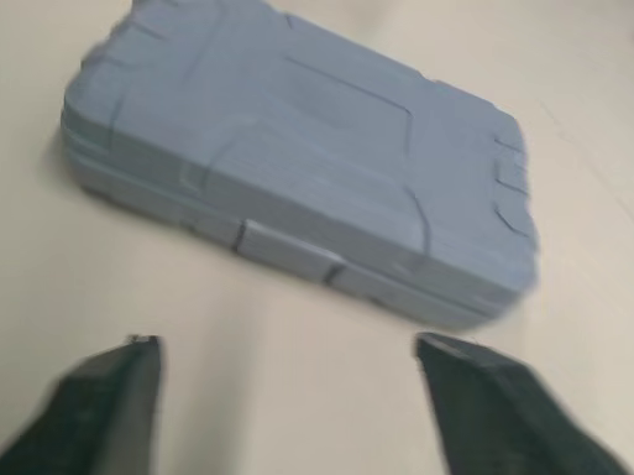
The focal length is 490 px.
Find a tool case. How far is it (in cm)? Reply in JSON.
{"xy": [239, 124], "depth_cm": 19.4}
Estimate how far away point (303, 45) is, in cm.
23.4
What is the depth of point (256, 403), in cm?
18.7
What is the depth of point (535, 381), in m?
0.07
